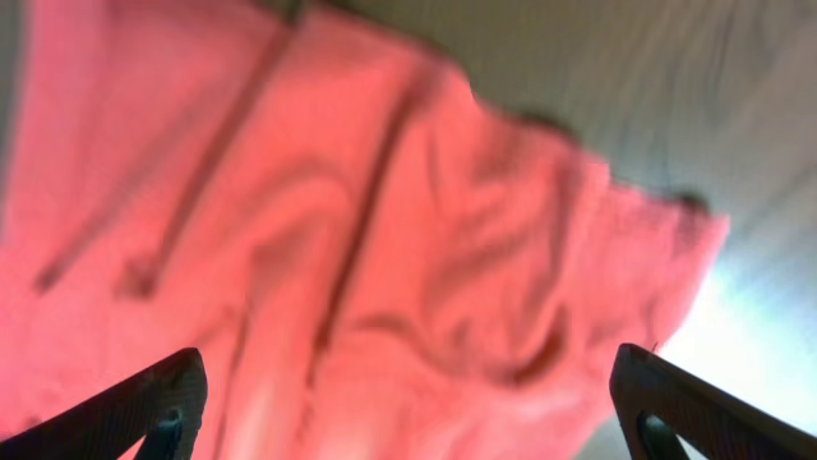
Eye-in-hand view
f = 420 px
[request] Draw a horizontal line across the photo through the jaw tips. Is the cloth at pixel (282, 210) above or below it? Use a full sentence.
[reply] In the photo, the cloth at pixel (282, 210) is above the jaw tips.
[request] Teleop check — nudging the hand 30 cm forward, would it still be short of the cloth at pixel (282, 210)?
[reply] no
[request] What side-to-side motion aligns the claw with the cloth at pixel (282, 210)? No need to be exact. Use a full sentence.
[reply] Laterally, the cloth at pixel (282, 210) lies away from the gripper tips by 7 cm to the left.
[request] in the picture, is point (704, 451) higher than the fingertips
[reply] No.
